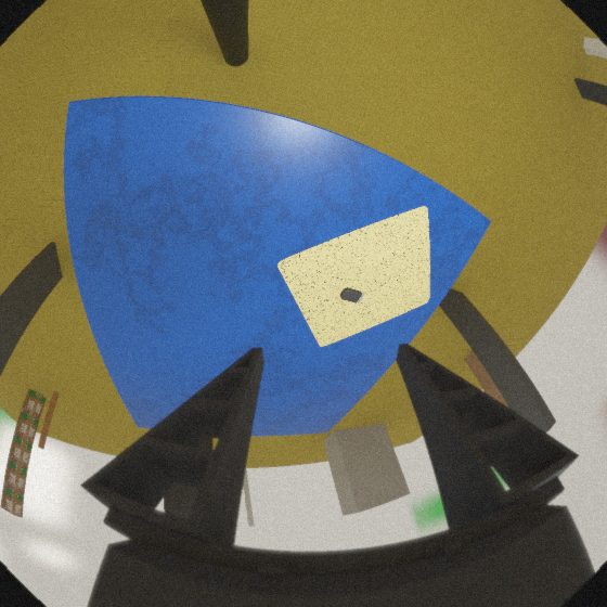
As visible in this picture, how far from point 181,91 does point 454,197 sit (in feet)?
3.173

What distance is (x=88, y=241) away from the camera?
0.292 metres

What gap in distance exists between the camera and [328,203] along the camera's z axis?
1.156 ft

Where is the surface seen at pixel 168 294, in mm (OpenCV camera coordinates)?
(-242, -16, 398)

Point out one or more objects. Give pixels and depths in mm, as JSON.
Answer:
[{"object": "plug", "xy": [351, 295], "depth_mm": 468}]

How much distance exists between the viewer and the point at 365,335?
22.81 inches

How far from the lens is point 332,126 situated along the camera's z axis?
80.8 cm

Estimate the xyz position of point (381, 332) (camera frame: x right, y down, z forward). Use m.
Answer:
(0.190, 0.071, 0.584)

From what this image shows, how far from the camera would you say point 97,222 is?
0.280 m

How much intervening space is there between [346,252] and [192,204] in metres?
0.261

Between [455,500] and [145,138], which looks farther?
[145,138]

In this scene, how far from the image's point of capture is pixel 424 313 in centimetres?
57.6

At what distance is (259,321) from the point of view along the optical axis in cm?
48.2

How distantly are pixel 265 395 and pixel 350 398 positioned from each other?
30.7 centimetres

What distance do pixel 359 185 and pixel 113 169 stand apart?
36.9 centimetres

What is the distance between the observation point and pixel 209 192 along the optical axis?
0.305 meters

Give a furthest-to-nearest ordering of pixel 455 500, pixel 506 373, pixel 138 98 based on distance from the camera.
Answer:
pixel 506 373 → pixel 138 98 → pixel 455 500

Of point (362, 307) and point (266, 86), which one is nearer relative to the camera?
point (362, 307)
